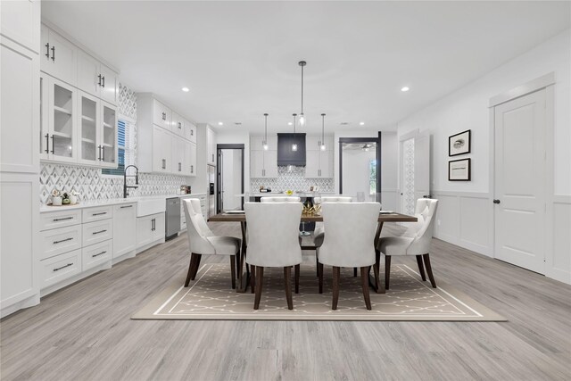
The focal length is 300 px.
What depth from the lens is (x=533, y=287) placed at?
3117 mm

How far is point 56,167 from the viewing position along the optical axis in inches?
143

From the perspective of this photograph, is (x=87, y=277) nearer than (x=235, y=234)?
Yes

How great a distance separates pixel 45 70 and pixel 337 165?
24.6ft

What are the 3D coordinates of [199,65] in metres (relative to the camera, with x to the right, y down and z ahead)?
(-1.20, -1.74, 4.24)

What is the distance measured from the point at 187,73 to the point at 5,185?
2.89 meters

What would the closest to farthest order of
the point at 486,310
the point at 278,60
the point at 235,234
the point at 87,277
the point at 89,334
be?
the point at 89,334 < the point at 486,310 < the point at 87,277 < the point at 278,60 < the point at 235,234

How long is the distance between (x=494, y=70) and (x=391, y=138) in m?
5.08

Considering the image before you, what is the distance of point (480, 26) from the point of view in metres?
3.21

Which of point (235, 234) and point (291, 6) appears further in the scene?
point (235, 234)

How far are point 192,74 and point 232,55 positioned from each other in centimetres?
99

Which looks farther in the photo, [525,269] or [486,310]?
[525,269]

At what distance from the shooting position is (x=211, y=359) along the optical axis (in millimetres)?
1812

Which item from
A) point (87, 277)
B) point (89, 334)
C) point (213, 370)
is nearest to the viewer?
point (213, 370)

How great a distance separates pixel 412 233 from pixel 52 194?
4253mm

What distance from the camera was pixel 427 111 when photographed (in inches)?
255

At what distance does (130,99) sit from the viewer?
17.9 ft

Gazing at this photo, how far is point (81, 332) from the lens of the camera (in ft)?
6.99

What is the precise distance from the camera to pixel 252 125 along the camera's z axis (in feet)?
27.6

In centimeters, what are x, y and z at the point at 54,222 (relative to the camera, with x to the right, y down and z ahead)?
(-219, 31, 288)

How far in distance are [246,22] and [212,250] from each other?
2.36 m

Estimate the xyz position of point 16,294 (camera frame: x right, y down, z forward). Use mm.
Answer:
(-2115, 821, 2387)

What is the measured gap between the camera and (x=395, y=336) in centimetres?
209
